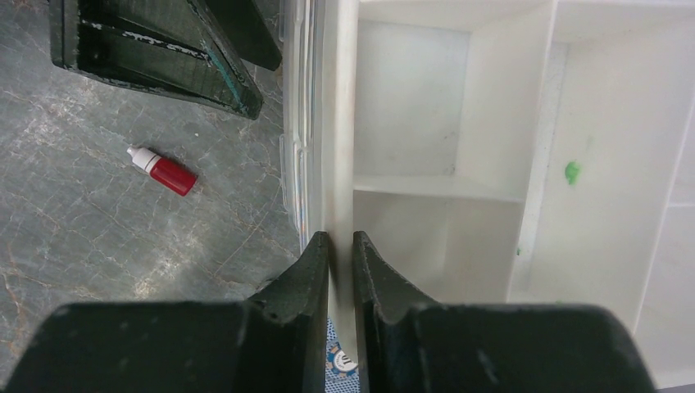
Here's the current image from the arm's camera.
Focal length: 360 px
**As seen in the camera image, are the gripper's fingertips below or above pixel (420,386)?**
In the camera image, the gripper's fingertips are above pixel (420,386).

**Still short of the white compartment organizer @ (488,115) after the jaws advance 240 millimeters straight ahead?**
no

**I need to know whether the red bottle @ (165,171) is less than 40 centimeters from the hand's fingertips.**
yes

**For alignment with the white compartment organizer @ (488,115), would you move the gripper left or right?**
Right, I think.

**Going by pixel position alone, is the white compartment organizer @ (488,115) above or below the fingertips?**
The white compartment organizer @ (488,115) appears above the fingertips in the shot.

